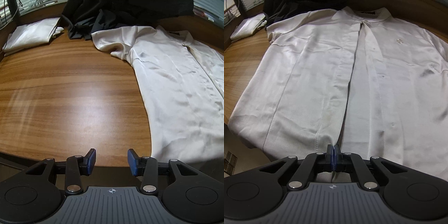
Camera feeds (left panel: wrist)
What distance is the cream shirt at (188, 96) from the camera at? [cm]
29.0 centimeters
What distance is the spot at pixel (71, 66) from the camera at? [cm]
33.6 centimeters
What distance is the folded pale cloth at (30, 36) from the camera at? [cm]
38.1 centimeters
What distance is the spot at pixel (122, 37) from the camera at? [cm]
39.8 centimeters
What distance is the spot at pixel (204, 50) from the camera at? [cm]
43.6 centimeters
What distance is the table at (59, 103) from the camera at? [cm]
27.1 centimeters
